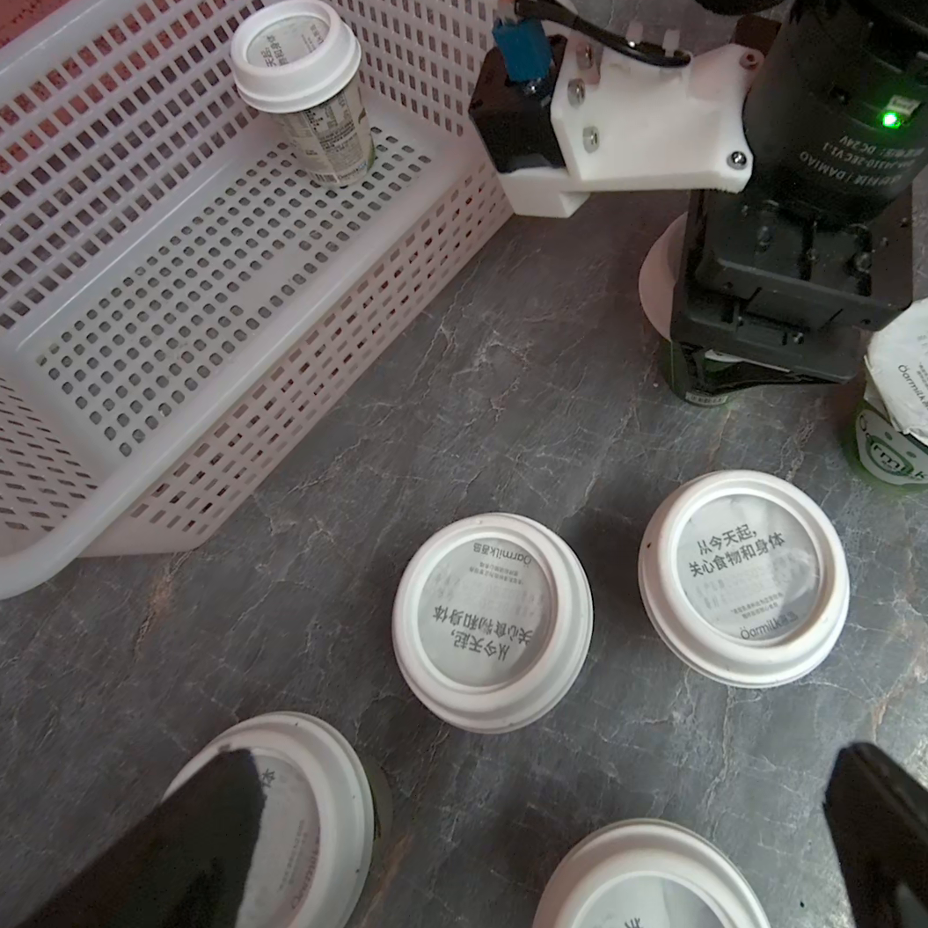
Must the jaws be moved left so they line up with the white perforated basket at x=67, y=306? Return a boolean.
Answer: true
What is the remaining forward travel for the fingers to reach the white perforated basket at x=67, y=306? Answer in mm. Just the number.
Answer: 305
